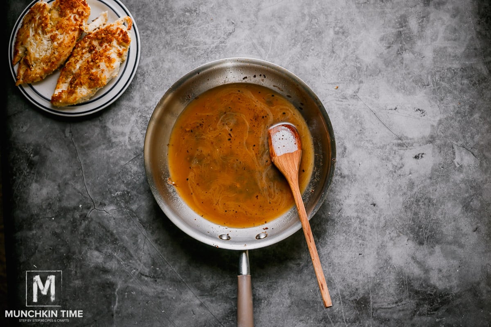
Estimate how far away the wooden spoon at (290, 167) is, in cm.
72.1
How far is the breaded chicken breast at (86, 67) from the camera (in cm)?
73.8
